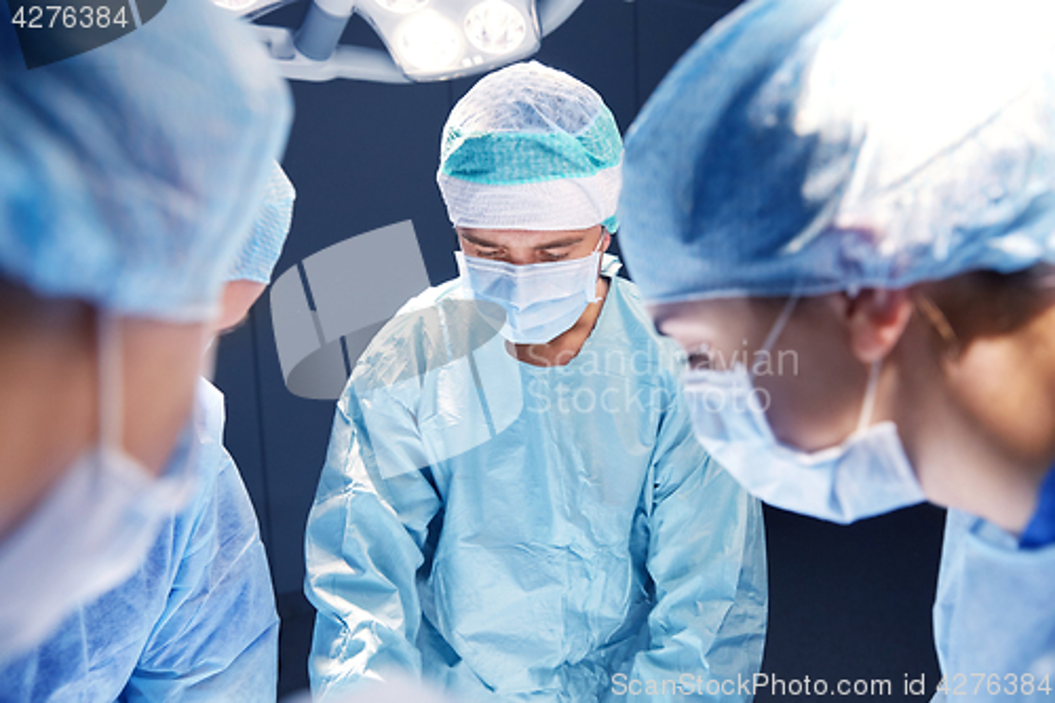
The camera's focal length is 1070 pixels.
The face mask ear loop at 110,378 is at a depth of 24 in.
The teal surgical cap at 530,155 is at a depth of 42 in.
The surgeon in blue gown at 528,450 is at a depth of 44 in.
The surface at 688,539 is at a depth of 43 in.
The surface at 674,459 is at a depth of 44 in.
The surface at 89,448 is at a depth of 25 in.
